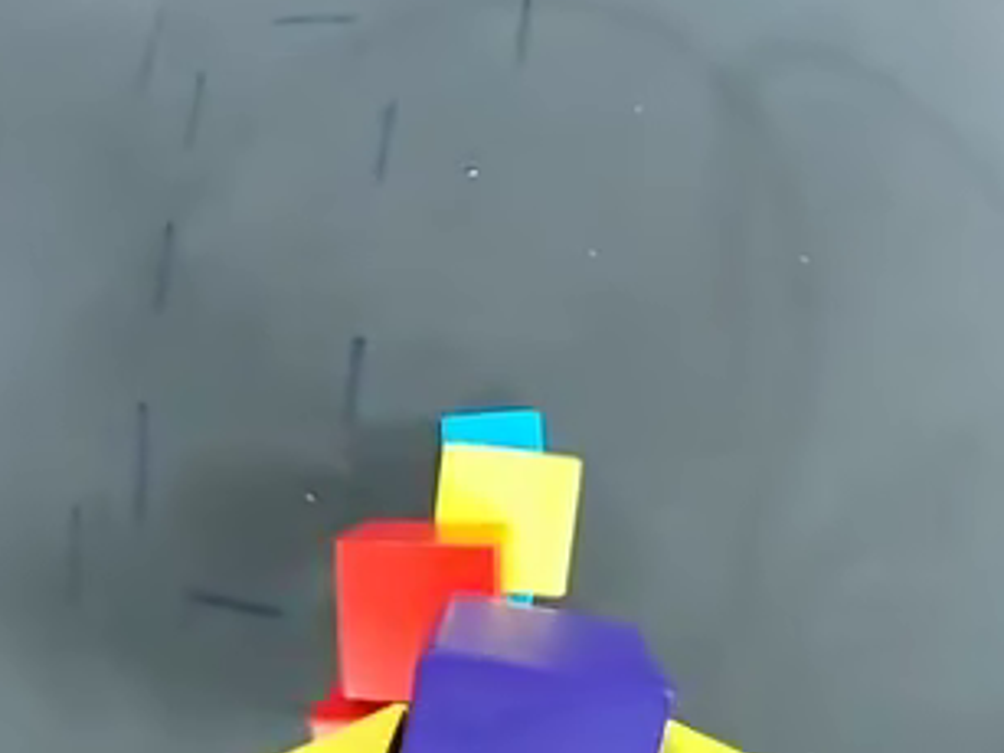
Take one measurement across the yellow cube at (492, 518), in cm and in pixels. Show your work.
Real span ≈ 3.0 cm
Opposite edges: (438, 512), (574, 527)
Span in pixels = √((574 − 438)² + (527 − 512)²) = 137 px
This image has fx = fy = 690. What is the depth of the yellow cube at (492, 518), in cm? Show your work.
Distance from the camera = focal length × real span / span in pixels = 690 × 3.0 / 137 = 15.1 cm
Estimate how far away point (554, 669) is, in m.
0.081
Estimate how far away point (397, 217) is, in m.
0.234
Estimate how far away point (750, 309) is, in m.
0.233
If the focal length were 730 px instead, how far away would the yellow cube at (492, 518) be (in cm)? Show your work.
Distance from the camera = focal length × real span / span in pixels = 730 × 3.0 / 137 = 16.0 cm
